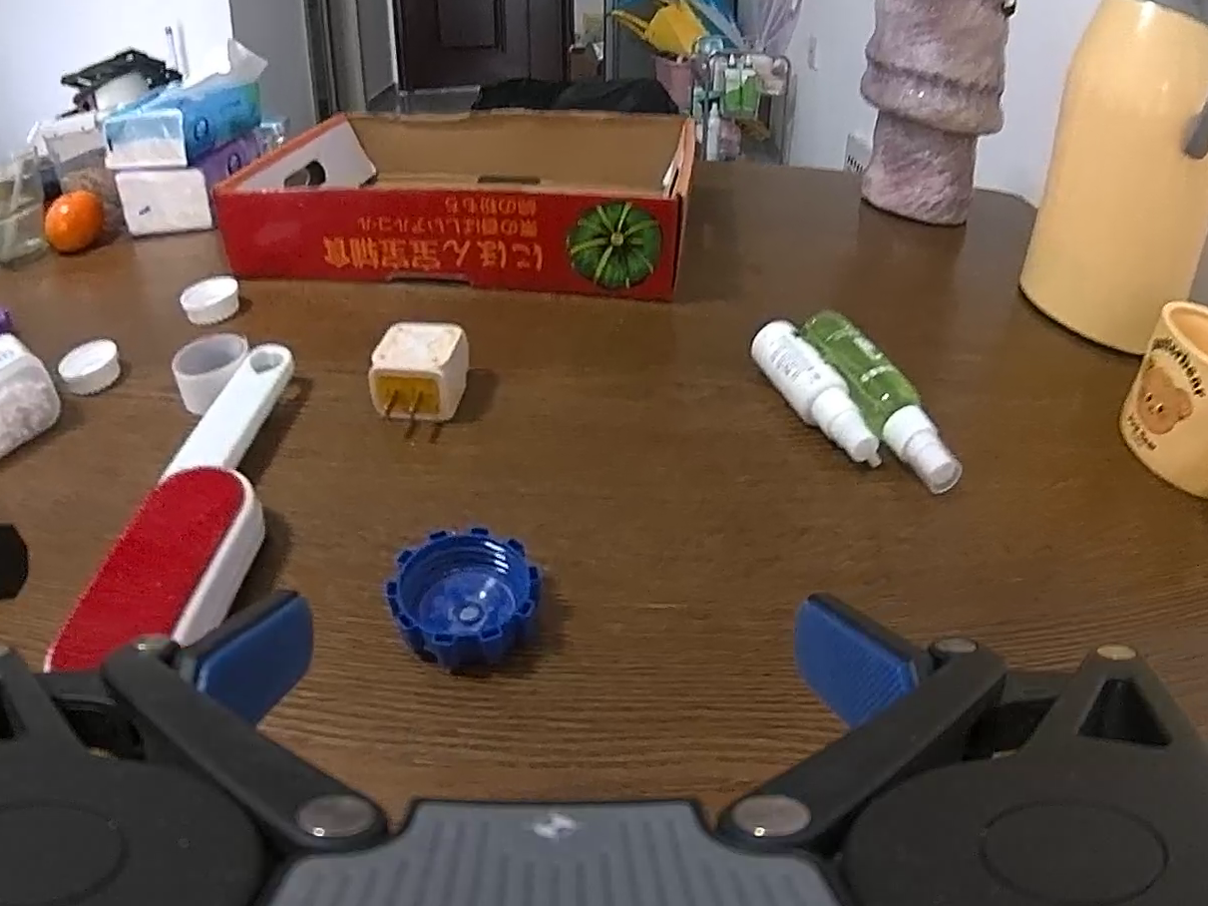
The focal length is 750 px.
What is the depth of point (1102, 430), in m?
0.359
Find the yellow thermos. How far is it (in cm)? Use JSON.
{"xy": [1138, 143], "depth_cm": 35.7}
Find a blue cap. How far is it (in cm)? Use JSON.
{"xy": [467, 597], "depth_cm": 27.6}
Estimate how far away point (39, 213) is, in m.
0.606
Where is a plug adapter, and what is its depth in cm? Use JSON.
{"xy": [420, 374], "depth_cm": 35.5}
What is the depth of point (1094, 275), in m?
0.422
